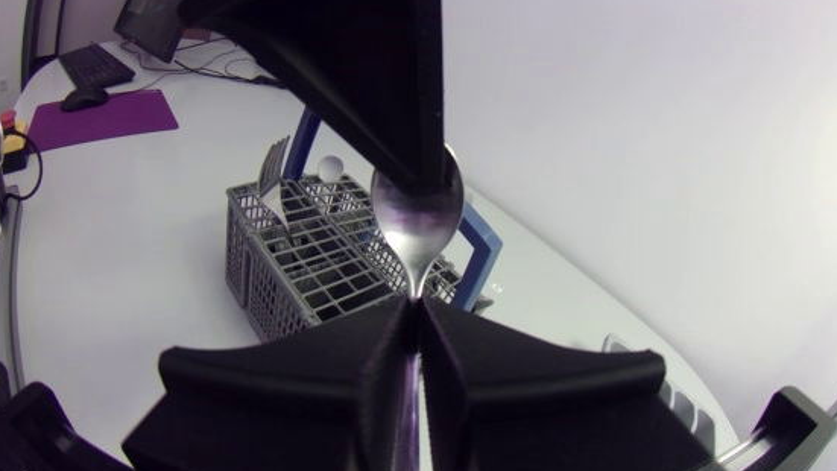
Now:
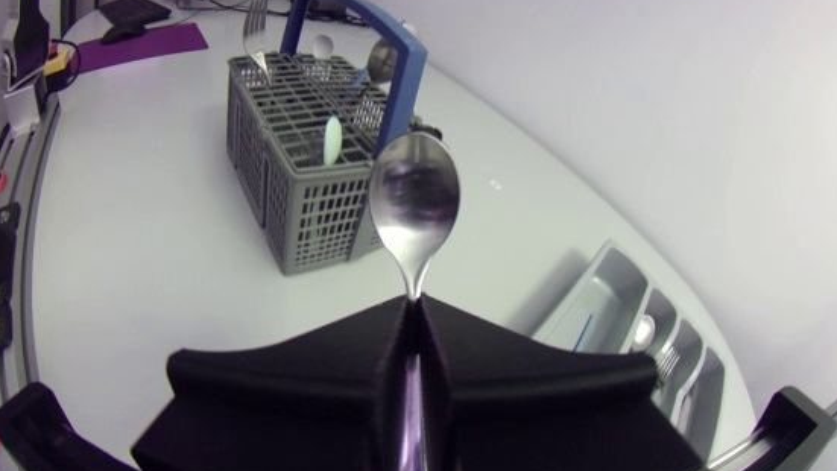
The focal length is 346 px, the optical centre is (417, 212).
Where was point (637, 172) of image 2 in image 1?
[621, 248]
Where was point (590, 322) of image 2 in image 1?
hidden
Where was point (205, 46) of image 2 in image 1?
[175, 125]
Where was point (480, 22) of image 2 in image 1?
[461, 98]
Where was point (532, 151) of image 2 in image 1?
[520, 236]
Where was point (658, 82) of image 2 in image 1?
[643, 162]
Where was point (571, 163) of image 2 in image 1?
[556, 243]
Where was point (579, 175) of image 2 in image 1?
[564, 254]
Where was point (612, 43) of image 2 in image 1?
[599, 124]
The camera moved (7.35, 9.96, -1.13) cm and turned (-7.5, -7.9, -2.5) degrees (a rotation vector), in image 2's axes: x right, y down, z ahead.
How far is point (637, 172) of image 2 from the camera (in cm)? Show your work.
Match in image 1: (621, 248)
Lens distortion: too large to triangulate
Estimated depth ≈ 59.5 cm
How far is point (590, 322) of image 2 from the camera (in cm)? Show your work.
Match in image 1: hidden, so can't triangulate
Estimated depth ≈ 37.0 cm
